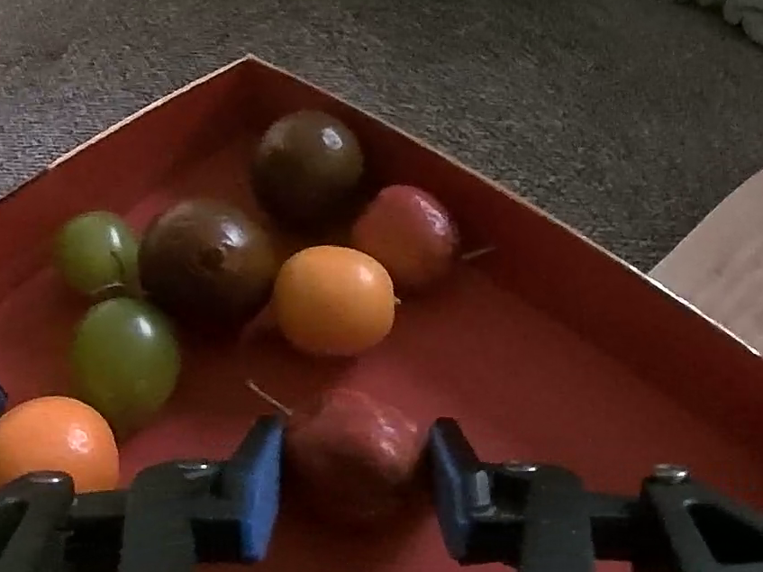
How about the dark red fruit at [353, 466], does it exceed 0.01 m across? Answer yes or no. yes
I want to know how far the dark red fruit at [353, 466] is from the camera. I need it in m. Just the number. 0.127
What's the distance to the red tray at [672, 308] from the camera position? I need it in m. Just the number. 0.160
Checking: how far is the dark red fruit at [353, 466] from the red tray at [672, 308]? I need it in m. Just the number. 0.091
